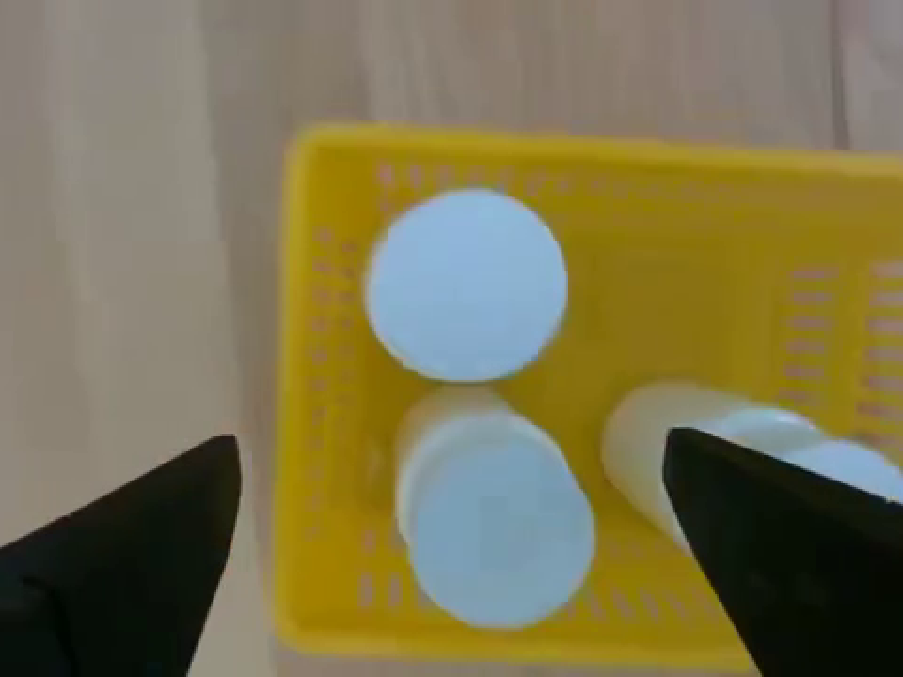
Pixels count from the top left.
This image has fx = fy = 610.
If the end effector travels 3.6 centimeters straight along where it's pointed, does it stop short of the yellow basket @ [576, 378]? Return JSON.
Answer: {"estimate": true}
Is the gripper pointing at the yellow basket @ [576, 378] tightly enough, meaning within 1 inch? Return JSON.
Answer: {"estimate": false}
